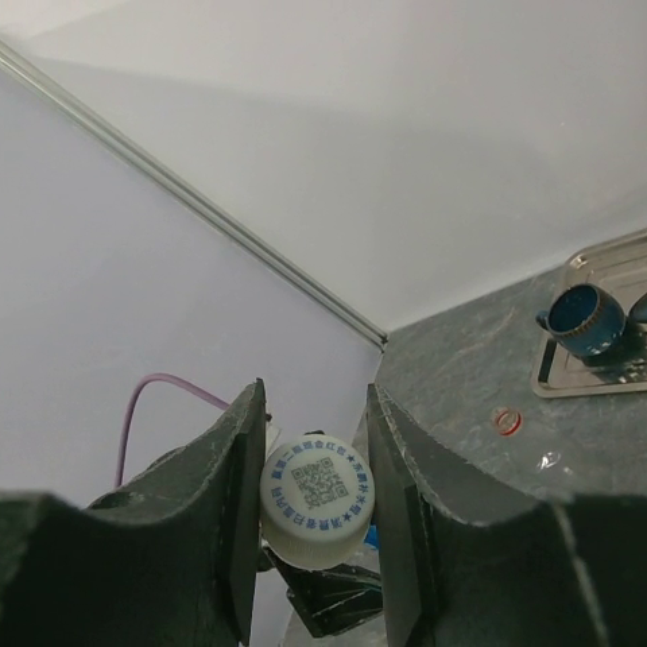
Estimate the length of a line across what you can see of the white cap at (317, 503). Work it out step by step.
True size ~ 2.8 cm
Opposite edges: (317, 436), (317, 569)
Apparent size = 569 - 436 = 133 px
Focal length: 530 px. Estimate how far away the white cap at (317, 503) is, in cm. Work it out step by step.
Distance from the camera = focal length * true size / apparent size = 530 * 2.8 / 133 = 11.2 cm
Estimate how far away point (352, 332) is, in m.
1.20
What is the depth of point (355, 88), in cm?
74.9
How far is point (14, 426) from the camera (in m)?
0.79
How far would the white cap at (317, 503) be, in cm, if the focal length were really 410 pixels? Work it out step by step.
Distance from the camera = focal length * true size / apparent size = 410 * 2.8 / 133 = 8.6 cm
